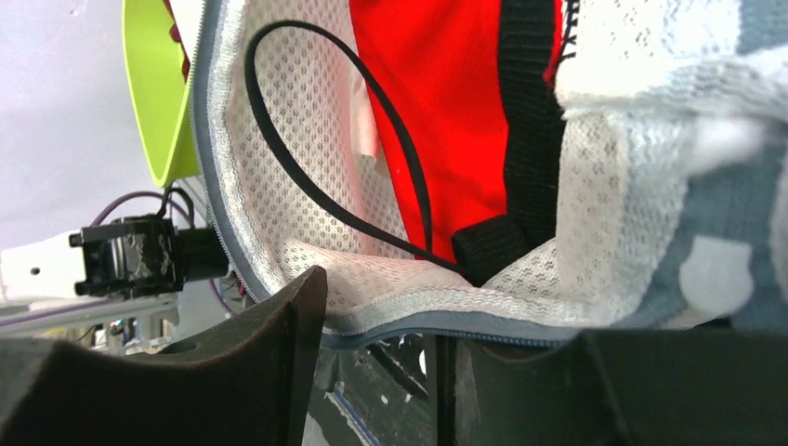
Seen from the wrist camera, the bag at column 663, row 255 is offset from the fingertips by 0.061 m right.
